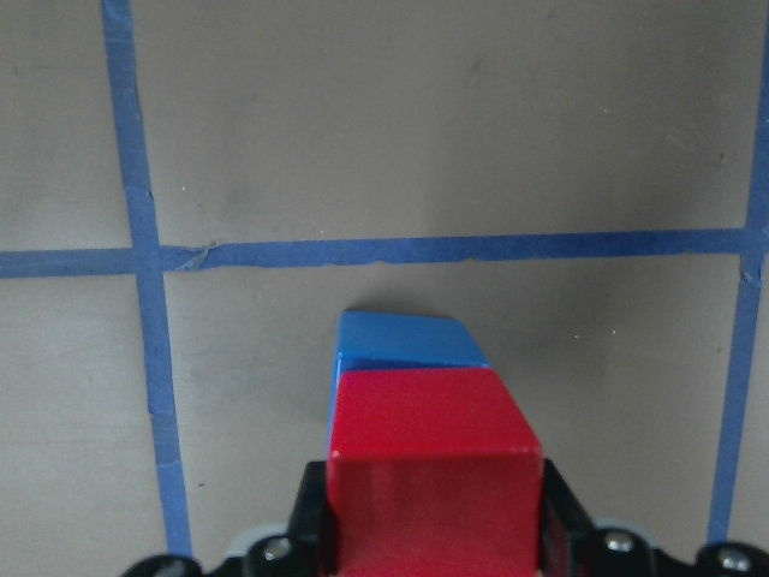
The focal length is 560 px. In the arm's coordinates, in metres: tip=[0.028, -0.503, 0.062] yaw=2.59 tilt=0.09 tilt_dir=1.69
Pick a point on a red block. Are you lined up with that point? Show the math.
Red block: at (434, 474)
Going straight down, the gripper lands at: (429, 493)
Offset right in the image ~ -0.003 m
Offset up in the image ~ 0.023 m
Image right, in the arm's axes = (cos(yaw), sin(yaw)) = (cos(2.59), sin(2.59)) = (-0.852, 0.524)
Image up, in the arm's axes = (-sin(yaw), cos(yaw)) = (-0.524, -0.852)
Move = offset right * image right + offset up * image up = -0.003 * (-0.852, 0.524) + 0.023 * (-0.524, -0.852) = (-0.009, -0.021) m
Goal = tip + move = (0.028, -0.503) + (-0.009, -0.021) = (0.019, -0.524) m
Distance to move = sqrt((-0.009)**2 + (-0.021)**2) = 0.023 m
Lined up (within 0.02 m)? 0.023 >= 0.02, so no
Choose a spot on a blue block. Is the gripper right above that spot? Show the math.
Blue block: at (375, 341)
Going straight down, the gripper lands at: (429, 493)
Offset right in the image ~ -0.014 m
Offset up in the image ~ 0.037 m
Image right, in the arm's axes = (cos(yaw), sin(yaw)) = (cos(2.59), sin(2.59)) = (-0.852, 0.524)
Image up, in the arm's axes = (-sin(yaw), cos(yaw)) = (-0.524, -0.852)
Move = offset right * image right + offset up * image up = -0.014 * (-0.852, 0.524) + 0.037 * (-0.524, -0.852) = (-0.007, -0.039) m
Goal = tip + move = (0.028, -0.503) + (-0.007, -0.039) = (0.021, -0.542) m
Distance to move = sqrt((-0.007)**2 + (-0.039)**2) = 0.040 m
Lined up (within 0.02 m)? 0.040 >= 0.02, so no
